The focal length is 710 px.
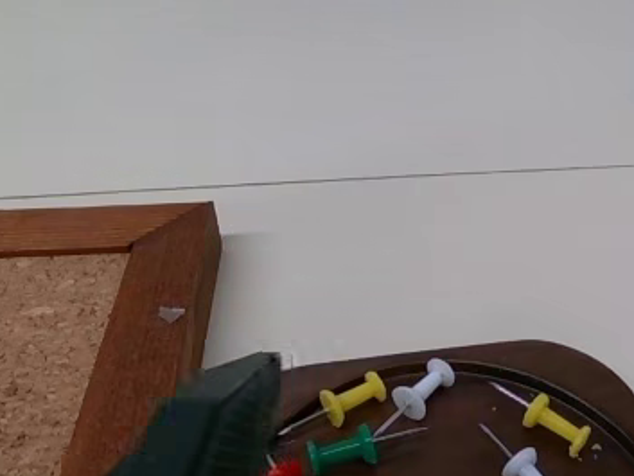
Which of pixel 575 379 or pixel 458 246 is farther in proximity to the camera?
pixel 458 246

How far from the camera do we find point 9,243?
19.6cm

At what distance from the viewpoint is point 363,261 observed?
20.2 cm

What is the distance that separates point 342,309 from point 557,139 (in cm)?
11.5

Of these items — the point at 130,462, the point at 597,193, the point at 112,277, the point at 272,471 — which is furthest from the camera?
the point at 597,193

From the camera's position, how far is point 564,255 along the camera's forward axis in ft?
0.656

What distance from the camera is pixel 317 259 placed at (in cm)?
20.3

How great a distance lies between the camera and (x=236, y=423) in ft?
0.262

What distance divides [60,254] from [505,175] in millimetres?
138

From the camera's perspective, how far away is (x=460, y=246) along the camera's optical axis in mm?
206

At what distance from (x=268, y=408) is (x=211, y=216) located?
10.9 centimetres

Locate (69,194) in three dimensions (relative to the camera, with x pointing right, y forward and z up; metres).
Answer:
(-0.077, 0.233, 0.013)

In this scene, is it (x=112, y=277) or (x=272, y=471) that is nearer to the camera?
(x=272, y=471)

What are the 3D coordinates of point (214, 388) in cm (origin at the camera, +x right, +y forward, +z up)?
(-1.2, 8.3, -1.8)

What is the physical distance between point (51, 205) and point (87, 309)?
0.064 metres

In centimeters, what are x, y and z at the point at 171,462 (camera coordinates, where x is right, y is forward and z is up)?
(-1.4, 6.8, -2.1)

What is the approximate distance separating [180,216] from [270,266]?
2.8 cm

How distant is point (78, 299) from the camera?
18.0cm

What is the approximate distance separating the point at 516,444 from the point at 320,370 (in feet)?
0.153

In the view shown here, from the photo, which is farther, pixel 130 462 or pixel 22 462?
pixel 22 462

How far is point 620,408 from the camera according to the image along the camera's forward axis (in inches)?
5.83

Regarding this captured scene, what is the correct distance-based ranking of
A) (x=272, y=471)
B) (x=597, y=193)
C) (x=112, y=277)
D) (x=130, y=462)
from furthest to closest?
(x=597, y=193) → (x=112, y=277) → (x=272, y=471) → (x=130, y=462)

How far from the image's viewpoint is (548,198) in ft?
0.730
